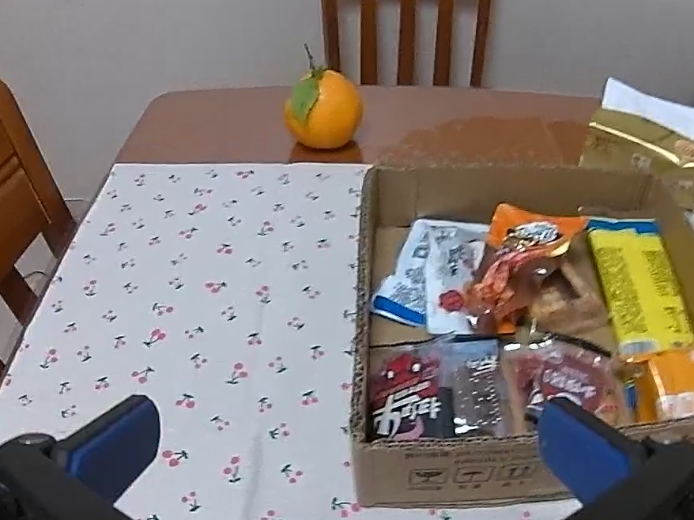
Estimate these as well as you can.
If x runs from the photo's left edge rightward, is the orange seen at column 322, row 107's x minus the long yellow packet seen at column 634, row 271's x negative?
Yes
In 'from the camera, the long yellow packet seen at column 634, row 271 is on the ___ of the orange seen at column 322, row 107', which option is correct, left or right?
Right
With y measured upward from the image's bottom edge, which of the long yellow packet seen at column 634, row 271 or the orange seen at column 322, row 107 comes first when sorting by y ascending?
The long yellow packet
